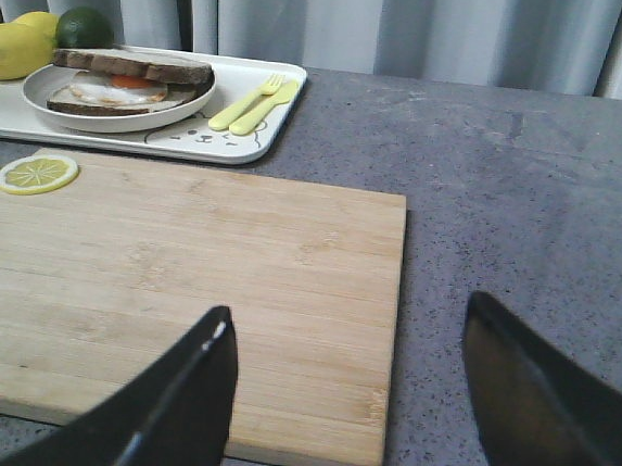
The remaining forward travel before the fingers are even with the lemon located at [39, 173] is 12in.
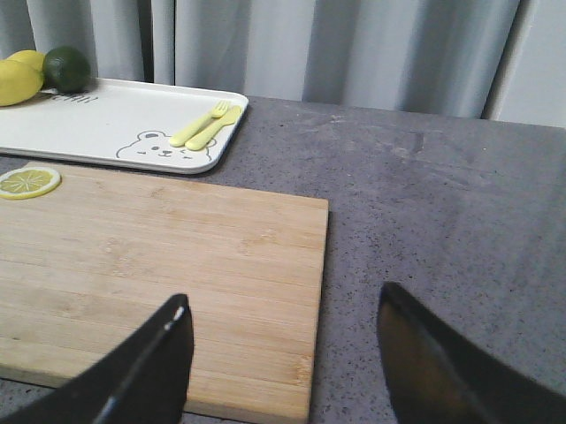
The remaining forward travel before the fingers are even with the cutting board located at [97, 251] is 9in.
